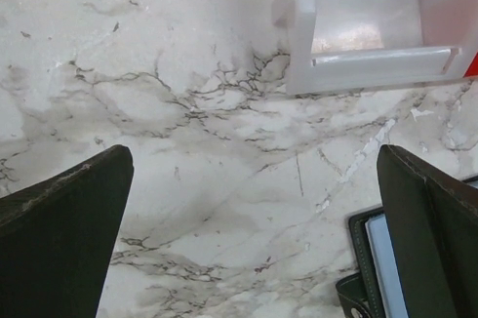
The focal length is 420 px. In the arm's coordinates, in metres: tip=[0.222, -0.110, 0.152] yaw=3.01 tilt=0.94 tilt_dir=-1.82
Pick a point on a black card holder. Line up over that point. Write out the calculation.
Black card holder: at (357, 287)
Spot straight below the gripper: (231, 141)
Error right in the picture ~ 0.089 m
Error up in the picture ~ -0.103 m
Picture right, in the arm's axes = (cos(yaw), sin(yaw)) = (cos(3.01), sin(3.01)) = (-0.991, 0.131)
Picture up, in the arm's axes = (-sin(yaw), cos(yaw)) = (-0.131, -0.991)
Move = error right * picture right + error up * picture up = 0.089 * (-0.991, 0.131) + (-0.103) * (-0.131, -0.991) = (-0.075, 0.114) m
Target = tip + move = (0.222, -0.110) + (-0.075, 0.114) = (0.147, 0.004) m
Length of the move = sqrt((-0.075)**2 + 0.114**2) = 0.136 m
Lined up before the move (within 0.02 m)? 0.136 >= 0.02, so no
